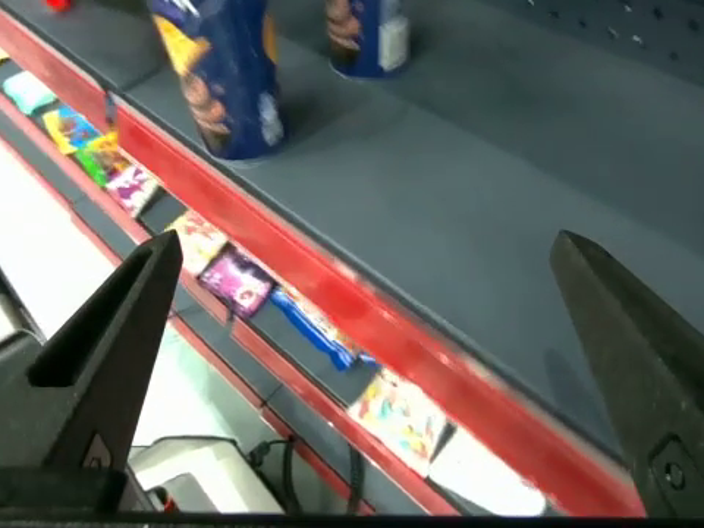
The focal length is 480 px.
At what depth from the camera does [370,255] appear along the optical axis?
0.305 m

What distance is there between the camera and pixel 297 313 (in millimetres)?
716

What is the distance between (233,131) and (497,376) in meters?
0.224

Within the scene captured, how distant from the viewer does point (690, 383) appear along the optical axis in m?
0.078

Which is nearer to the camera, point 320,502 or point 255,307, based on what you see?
point 255,307

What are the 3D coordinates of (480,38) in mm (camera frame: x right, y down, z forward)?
(111, -195, 427)

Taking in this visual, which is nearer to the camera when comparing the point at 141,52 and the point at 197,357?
the point at 141,52

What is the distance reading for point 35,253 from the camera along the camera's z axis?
1.369 meters

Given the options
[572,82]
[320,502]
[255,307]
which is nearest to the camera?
[572,82]

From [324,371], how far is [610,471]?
1.585 feet

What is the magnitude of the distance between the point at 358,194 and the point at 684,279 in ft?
0.659

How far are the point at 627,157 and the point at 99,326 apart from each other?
1.185 ft

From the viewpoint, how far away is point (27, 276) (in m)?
1.337

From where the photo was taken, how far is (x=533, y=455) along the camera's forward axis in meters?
0.259

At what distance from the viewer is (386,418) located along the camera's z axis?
0.644 m

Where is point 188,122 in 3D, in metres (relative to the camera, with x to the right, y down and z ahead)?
(-0.131, -0.113, 0.381)

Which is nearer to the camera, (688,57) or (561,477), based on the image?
(561,477)

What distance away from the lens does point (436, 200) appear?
1.078 ft

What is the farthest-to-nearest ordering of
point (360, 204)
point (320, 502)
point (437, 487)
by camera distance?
point (320, 502)
point (437, 487)
point (360, 204)

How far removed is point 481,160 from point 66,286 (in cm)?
131.3

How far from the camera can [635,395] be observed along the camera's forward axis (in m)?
0.091

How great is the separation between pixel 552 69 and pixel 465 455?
446 millimetres

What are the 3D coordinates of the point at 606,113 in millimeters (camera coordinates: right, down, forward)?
(189, -112, 372)
